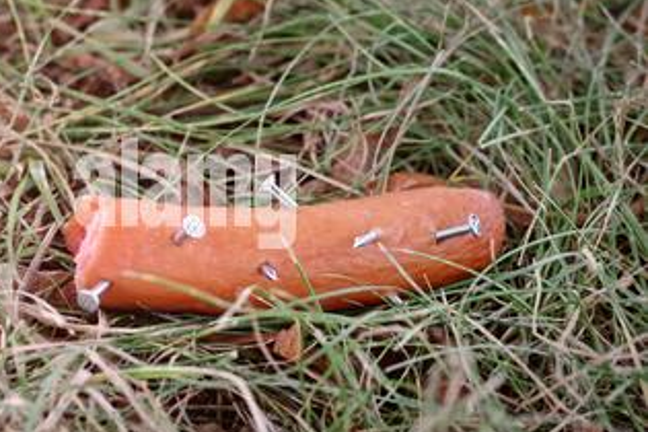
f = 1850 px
Q1. what length is the orange sausage at pixel <282, 266>
Use a full sentence.
A1. In real life, the orange sausage at pixel <282, 266> is about 10.0 cm long.

